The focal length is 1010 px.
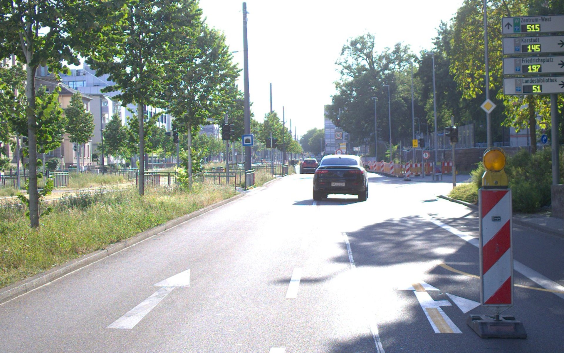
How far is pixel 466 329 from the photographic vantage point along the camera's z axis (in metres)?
9.30

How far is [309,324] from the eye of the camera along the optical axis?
9484mm

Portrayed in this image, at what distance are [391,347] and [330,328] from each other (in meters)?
0.93

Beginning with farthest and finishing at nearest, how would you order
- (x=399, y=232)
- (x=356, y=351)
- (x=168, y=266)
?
(x=399, y=232) > (x=168, y=266) > (x=356, y=351)

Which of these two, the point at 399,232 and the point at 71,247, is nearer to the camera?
the point at 71,247

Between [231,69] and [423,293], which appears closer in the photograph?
[423,293]

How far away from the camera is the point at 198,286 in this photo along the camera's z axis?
12.3m

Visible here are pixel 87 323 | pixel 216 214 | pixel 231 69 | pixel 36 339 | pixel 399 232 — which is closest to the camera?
pixel 36 339

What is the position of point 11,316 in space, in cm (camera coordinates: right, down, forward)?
(-264, 140, 986)

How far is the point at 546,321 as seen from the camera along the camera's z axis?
31.1 feet

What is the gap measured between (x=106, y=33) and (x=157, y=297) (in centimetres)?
627

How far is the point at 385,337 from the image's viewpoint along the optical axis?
901 centimetres

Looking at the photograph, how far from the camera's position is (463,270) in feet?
46.6

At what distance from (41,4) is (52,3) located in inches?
41.3

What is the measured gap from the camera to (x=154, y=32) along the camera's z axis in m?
26.0

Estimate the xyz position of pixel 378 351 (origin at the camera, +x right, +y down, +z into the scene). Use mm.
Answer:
(801, 1448, 8201)

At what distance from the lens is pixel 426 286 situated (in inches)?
490

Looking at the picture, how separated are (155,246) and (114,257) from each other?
216 centimetres

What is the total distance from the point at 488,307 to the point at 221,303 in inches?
113

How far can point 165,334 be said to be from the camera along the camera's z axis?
8.93 meters

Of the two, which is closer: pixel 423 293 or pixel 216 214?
pixel 423 293

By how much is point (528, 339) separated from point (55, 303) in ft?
16.6

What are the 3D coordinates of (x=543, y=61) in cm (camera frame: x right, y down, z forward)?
(735, -309, 2813)
